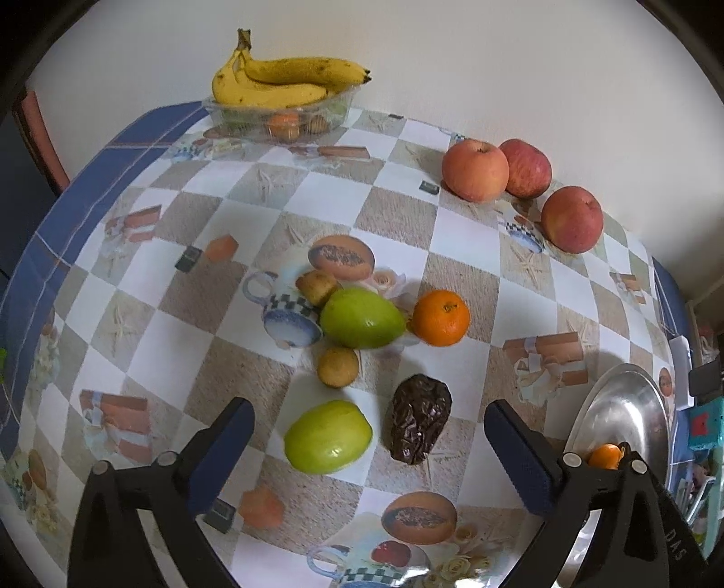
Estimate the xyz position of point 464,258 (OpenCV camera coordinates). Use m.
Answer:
(0.084, -0.051, 0.223)

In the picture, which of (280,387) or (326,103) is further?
(326,103)

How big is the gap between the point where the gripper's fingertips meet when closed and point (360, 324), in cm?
4.6

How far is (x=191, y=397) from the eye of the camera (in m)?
0.160

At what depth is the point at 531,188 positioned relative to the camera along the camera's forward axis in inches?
10.21

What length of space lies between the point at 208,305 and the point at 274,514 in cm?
15.8

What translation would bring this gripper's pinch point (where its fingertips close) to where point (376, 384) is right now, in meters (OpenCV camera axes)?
(0.007, 0.010, 0.051)

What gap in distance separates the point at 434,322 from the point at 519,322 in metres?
0.092

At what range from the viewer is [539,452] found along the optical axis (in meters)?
0.069

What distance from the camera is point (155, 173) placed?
24.2 cm

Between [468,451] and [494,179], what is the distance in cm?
24.0

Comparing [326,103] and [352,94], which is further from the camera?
[352,94]

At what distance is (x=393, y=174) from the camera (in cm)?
26.5

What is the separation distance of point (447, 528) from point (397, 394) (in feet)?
0.349

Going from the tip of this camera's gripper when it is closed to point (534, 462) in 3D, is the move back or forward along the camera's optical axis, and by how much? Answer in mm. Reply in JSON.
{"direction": "back", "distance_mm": 64}

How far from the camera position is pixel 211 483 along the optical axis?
66 millimetres

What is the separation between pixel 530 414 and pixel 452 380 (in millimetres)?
75

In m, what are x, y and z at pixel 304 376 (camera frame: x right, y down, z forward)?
(-0.041, 0.039, 0.179)

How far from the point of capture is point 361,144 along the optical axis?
290 mm

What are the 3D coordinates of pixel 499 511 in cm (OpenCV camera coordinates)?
(9.7, 14.2, 15.0)

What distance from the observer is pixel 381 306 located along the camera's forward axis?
0.555 feet

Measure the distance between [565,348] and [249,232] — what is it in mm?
298

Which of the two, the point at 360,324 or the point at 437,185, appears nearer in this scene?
the point at 360,324

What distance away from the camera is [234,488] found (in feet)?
0.460

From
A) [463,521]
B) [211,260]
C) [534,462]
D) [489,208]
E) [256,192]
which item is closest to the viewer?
[534,462]

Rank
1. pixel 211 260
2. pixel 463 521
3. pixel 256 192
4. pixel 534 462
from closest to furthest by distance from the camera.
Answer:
pixel 534 462 → pixel 463 521 → pixel 211 260 → pixel 256 192

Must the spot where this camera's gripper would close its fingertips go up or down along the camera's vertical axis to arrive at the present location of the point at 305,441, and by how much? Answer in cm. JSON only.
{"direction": "down", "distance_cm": 2.9}
